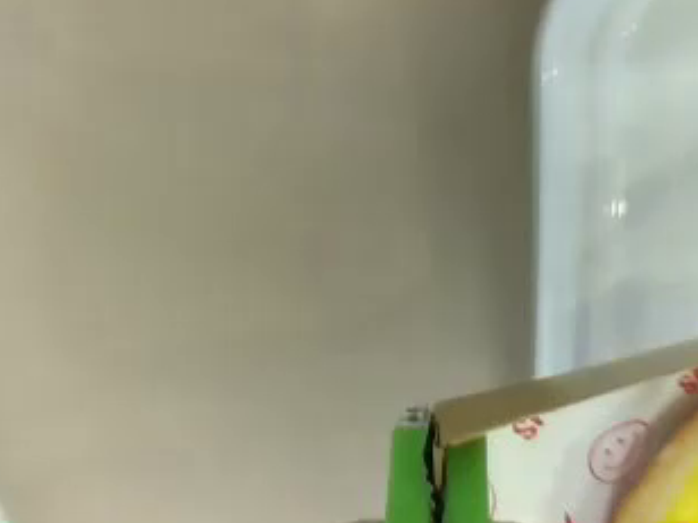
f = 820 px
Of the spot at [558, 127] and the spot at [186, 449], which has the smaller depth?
the spot at [558, 127]
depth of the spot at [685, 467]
15.9 centimetres
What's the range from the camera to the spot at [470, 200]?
23.5 centimetres
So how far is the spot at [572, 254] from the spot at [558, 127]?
3.6 centimetres
